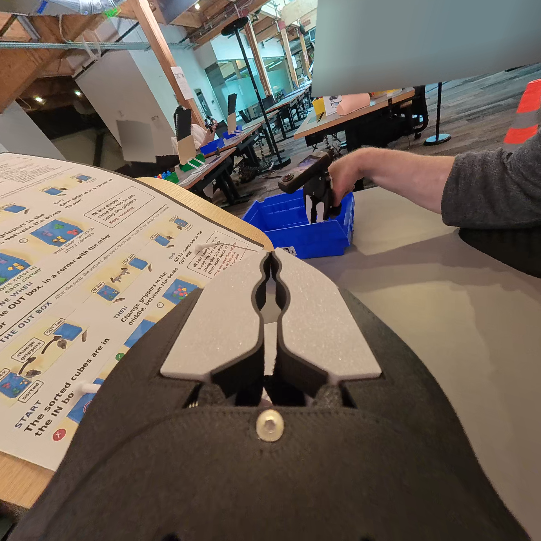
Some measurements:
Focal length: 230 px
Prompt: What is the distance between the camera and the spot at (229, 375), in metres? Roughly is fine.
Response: 0.07 metres

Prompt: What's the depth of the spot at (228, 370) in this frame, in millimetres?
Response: 65 millimetres

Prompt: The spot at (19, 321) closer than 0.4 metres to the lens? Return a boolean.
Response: true

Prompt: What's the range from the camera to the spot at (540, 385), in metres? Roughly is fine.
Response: 0.25 metres

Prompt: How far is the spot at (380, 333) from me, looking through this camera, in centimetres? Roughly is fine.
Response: 7 centimetres

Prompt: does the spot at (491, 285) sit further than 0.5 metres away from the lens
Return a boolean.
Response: false

